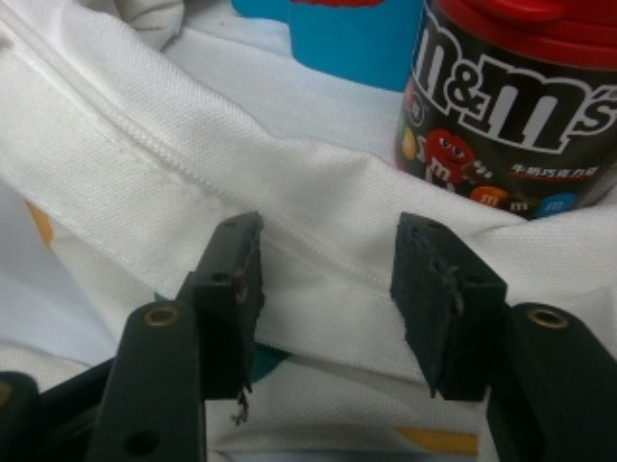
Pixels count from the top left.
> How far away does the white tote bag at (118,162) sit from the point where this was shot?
~93 mm.
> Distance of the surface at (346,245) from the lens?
~98 mm.
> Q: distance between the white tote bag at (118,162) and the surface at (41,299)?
~59 mm.
